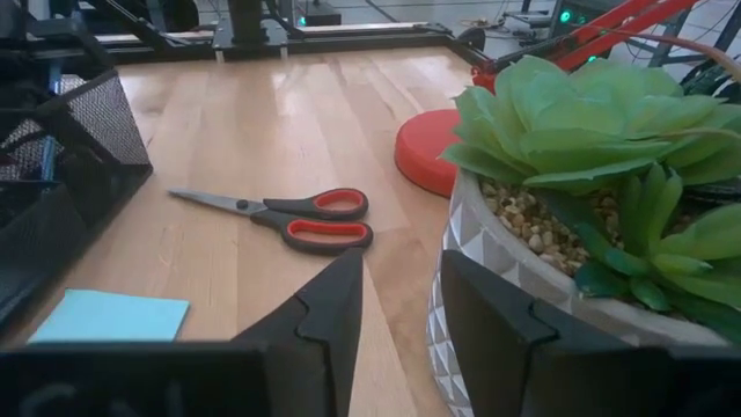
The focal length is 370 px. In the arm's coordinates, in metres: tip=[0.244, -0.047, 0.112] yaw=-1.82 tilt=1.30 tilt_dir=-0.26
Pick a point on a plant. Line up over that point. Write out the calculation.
Plant: at (675, 270)
Spot straight below the gripper: below the picture
Error right in the picture ≈ 0.073 m
Error up in the picture ≈ -0.006 m, after correcting for the viewing angle (in raw pixels, the point is above the landing spot)
Picture right, in the arm's axes = (cos(yaw), sin(yaw)) = (cos(-1.82), sin(-1.82)) = (-0.247, -0.969)
Picture up, in the arm's axes = (-sin(yaw), cos(yaw)) = (0.969, -0.247)
Move = error right × picture right + error up × picture up = 0.073 × (-0.247, -0.969) + (-0.006) × (0.969, -0.247) = (-0.024, -0.069) m
New position = tip + move = (0.244, -0.047) + (-0.024, -0.069) = (0.220, -0.116) m
Length of the move = √((-0.024)² + (-0.069)²) = 0.073 m
Lined up already (within 0.02 m)? 0.073 ≥ 0.02, so no
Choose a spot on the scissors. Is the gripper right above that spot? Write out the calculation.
Scissors: at (292, 216)
Spot straight below the gripper: below the picture
Error right in the picture ≈ -0.073 m
Error up in the picture ≈ 0.168 m
Picture right, in the arm's axes = (cos(yaw), sin(yaw)) = (cos(-1.82), sin(-1.82)) = (-0.247, -0.969)
Picture up, in the arm's axes = (-sin(yaw), cos(yaw)) = (0.969, -0.247)
Move = error right × picture right + error up × picture up = -0.073 × (-0.247, -0.969) + 0.168 × (0.969, -0.247) = (0.181, 0.029) m
New position = tip + move = (0.244, -0.047) + (0.181, 0.029) = (0.425, -0.018) m
Length of the move = √(0.181² + 0.029²) = 0.183 m
Lined up (within 0.02 m)? 0.183 ≥ 0.02, so no
